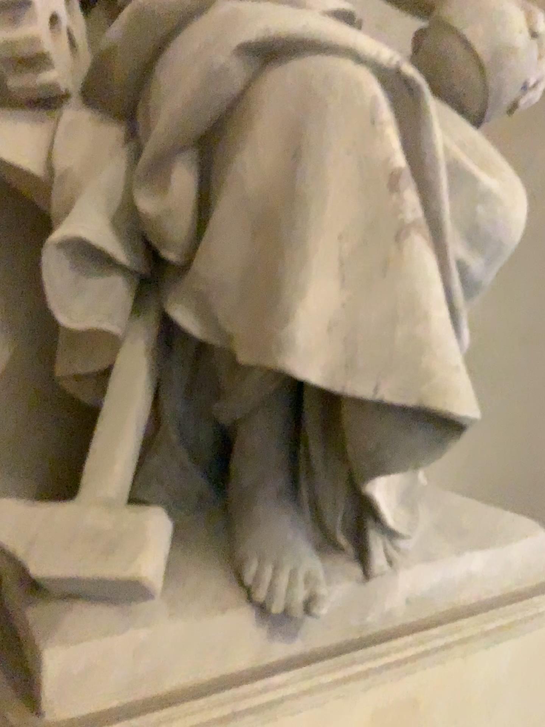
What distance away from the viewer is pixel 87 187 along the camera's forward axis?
146cm

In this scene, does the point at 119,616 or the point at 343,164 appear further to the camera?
the point at 119,616

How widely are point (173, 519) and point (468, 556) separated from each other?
779 millimetres

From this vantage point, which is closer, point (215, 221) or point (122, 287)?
point (215, 221)

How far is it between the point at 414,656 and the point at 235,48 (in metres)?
1.31

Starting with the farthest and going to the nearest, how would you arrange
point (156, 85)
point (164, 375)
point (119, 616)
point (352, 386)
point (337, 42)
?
point (164, 375) > point (156, 85) > point (119, 616) > point (337, 42) > point (352, 386)

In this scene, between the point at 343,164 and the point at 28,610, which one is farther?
the point at 28,610

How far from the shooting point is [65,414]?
2039mm

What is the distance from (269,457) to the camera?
138cm

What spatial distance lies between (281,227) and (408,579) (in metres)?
0.95

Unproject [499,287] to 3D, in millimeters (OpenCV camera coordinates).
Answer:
(980, -323, 2660)

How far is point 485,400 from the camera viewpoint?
2.62 meters

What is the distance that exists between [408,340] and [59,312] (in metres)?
0.79

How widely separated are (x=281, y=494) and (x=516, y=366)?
5.23ft

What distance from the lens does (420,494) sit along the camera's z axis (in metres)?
1.78

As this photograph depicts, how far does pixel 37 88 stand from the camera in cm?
144

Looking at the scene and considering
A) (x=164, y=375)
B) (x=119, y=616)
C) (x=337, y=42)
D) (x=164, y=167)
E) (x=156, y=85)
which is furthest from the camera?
(x=164, y=375)

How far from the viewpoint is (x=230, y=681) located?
1188mm

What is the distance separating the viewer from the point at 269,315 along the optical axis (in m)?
1.00

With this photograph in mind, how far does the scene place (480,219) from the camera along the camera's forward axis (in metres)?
1.38

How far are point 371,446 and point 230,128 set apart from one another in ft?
2.07

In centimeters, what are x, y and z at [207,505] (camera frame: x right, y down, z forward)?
(-17, 36, 153)

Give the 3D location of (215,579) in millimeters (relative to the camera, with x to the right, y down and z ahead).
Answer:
(-121, 455, 1283)
